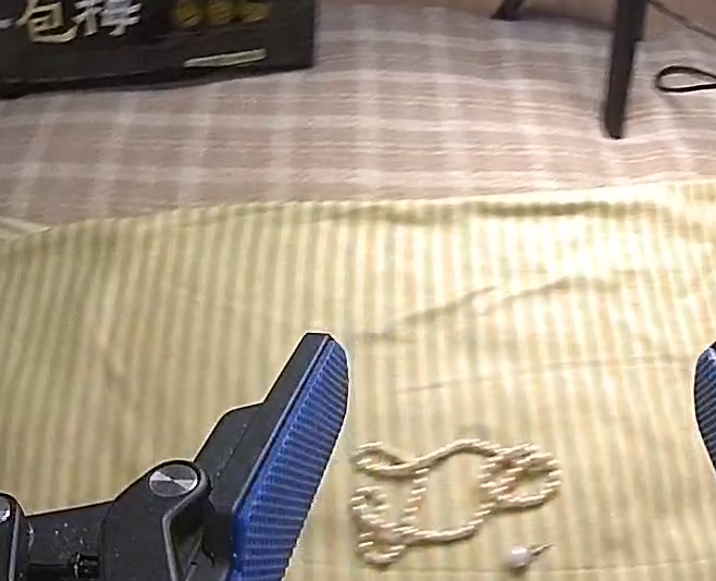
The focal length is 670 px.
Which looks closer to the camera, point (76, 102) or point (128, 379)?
point (128, 379)

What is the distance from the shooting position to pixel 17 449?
268mm

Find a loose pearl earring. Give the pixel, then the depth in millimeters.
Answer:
(518, 557), 252 millimeters

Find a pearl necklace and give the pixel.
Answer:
(453, 497)

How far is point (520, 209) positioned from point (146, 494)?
28.9cm

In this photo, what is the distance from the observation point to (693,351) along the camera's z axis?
0.300m

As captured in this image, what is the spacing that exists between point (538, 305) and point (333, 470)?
0.126 meters

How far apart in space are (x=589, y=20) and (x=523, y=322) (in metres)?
0.266

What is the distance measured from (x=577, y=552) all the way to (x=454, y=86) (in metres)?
0.277

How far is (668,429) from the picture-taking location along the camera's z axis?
0.919 ft

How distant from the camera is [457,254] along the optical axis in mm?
330

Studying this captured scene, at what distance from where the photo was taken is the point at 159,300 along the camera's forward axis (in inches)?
12.23

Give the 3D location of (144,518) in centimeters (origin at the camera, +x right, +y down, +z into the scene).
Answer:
(-2.8, 2.9, 7.9)

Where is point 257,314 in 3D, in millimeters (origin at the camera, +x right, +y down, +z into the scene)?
(-47, 12, 309)

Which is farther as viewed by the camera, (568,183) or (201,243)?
(568,183)

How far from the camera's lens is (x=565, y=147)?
370mm

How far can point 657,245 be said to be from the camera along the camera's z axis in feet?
1.086

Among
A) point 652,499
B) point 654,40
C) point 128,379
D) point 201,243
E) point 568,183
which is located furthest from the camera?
point 654,40

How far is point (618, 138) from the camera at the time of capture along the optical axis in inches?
14.91
